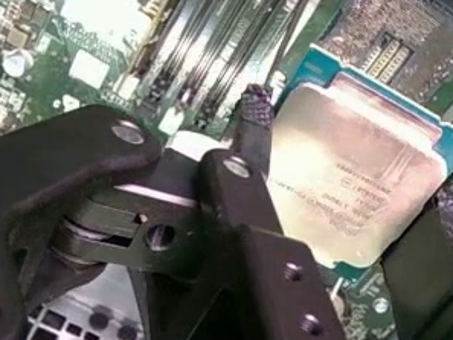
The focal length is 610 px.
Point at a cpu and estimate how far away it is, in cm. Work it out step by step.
Position in the image: (350, 179)
Opposite edges: (272, 124), (418, 212)
Apparent span = sqrt((418 - 272)**2 + (212 - 124)**2) = 170 px
Actual span ~ 4.2 cm
Depth = focal length * actual span / apparent span = 610 * 4.2 / 170 = 15.1 cm
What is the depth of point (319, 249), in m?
0.157
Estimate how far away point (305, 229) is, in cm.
15.3
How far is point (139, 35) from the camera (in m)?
0.233
